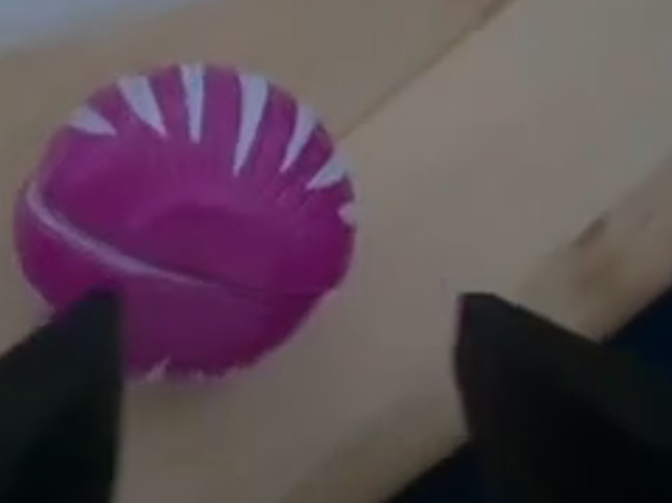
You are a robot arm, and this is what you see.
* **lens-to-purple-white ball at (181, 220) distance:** 13.7 cm.
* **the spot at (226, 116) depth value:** 14.1 cm.
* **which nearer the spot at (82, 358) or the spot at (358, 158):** The spot at (82, 358).
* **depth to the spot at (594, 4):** 20.7 cm.
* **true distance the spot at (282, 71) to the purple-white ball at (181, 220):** 6.3 cm.
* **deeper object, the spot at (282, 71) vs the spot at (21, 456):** The spot at (282, 71).
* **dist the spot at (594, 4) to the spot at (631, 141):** 3.2 cm.
